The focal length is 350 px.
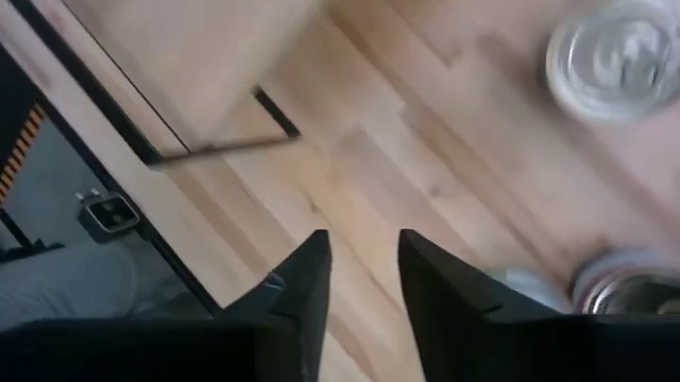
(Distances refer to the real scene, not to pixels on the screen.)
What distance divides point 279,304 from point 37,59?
0.55 meters

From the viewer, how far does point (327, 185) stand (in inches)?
13.57

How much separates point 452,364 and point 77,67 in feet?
0.72

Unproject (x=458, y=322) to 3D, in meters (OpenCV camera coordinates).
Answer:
(0.024, 0.026, 0.067)

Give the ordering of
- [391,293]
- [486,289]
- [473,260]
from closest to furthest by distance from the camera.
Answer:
[486,289] < [473,260] < [391,293]

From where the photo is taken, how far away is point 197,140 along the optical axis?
0.21m

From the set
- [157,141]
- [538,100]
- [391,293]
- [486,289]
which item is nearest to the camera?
[486,289]

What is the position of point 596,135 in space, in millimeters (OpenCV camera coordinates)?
(204, -42, 268)

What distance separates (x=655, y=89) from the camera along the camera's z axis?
0.721 feet

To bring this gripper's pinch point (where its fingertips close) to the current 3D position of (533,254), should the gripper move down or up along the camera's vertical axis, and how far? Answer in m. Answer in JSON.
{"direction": "down", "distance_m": 0.039}

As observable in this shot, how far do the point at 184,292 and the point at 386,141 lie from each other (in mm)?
313

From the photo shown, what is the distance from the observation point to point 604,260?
0.27m

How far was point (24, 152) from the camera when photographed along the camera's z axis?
1720 mm

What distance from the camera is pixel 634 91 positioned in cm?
22.3

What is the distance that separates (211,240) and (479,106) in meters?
0.32

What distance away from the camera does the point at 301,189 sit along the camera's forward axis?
0.35m

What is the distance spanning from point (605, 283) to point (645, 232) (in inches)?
2.23

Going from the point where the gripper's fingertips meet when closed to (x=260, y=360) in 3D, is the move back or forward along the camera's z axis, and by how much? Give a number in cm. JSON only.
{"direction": "back", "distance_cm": 7.4}

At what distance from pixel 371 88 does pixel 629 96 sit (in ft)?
0.61

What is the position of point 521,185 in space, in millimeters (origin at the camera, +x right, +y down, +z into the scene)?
(157, -3, 293)

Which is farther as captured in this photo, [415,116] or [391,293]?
[391,293]

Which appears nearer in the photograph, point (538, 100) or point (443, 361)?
point (443, 361)

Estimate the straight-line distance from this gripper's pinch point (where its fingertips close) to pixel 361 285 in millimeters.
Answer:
261

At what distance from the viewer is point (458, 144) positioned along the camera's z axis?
0.30 m

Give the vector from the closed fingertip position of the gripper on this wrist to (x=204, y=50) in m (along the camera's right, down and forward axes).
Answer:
(-0.085, -0.097, 0.084)

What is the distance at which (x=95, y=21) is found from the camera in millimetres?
210
